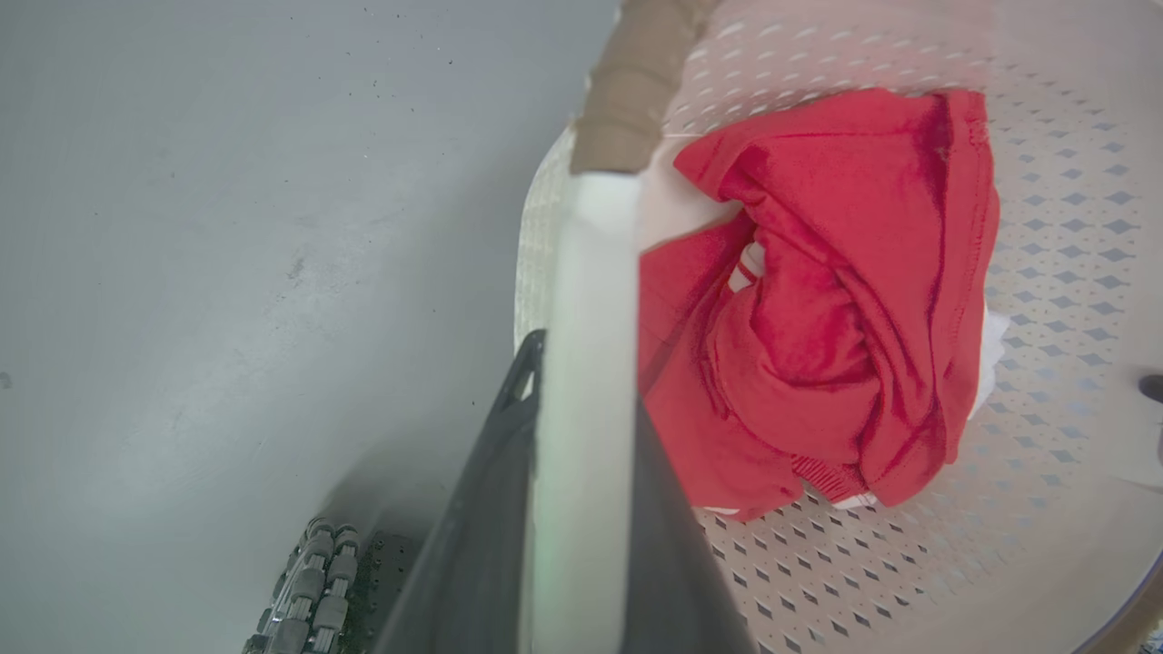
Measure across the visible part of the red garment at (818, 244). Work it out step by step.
True size ≈ 19.4 cm
Edge pixels: (816, 487), (820, 101)
Apparent size = √((820 - 816)² + (487 - 101)²) = 386 px
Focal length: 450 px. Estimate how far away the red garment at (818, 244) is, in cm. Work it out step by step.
Depth = focal length · true size / apparent size = 450 · 19.4 / 386 = 22.6 cm
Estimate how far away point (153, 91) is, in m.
0.332
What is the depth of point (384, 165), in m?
0.390
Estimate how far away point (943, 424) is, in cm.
21.5
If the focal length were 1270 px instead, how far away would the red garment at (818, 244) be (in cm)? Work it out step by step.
Depth = focal length · true size / apparent size = 1270 · 19.4 / 386 = 63.8 cm
